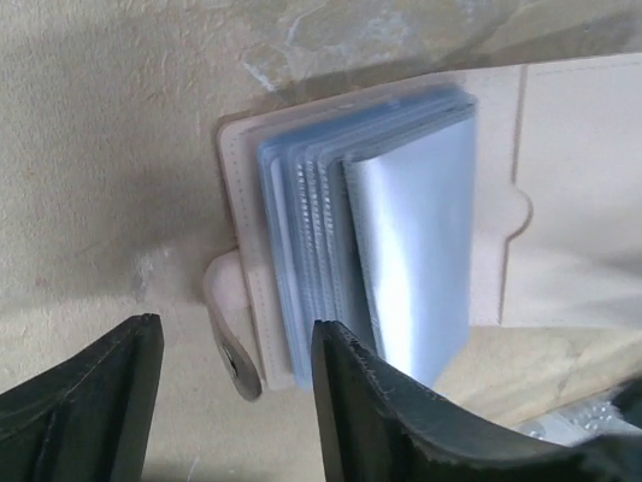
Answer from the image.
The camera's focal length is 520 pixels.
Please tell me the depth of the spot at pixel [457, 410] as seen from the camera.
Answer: 9 cm.
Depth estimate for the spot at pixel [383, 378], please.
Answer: 10 cm.
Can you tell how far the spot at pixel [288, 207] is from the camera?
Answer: 16 cm.
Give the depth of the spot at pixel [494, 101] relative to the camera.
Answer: 17 cm.
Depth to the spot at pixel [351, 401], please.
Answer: 9 cm.
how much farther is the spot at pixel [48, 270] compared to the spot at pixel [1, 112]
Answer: 2 cm.
